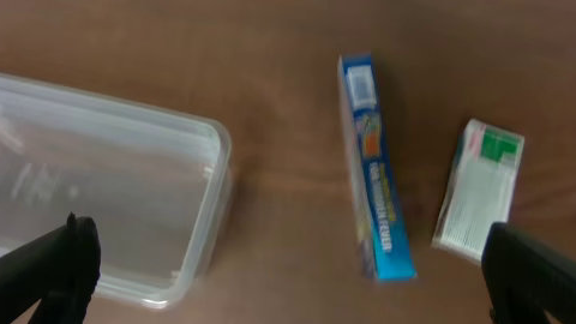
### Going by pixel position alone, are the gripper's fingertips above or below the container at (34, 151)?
below

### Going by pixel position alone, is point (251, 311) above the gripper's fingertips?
no

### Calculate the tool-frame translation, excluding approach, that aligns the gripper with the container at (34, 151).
left 26.4 cm / down 13.2 cm

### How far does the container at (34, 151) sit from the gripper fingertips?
approximately 39.8 cm

